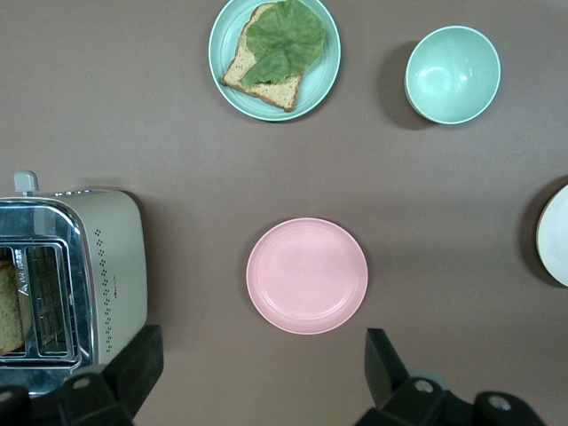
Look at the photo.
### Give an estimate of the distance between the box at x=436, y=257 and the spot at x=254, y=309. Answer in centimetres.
I can't spot any box.

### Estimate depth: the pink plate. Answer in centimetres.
I'd say 58.2 centimeters.

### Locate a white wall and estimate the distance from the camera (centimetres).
This image doesn't seem to have a white wall in it.

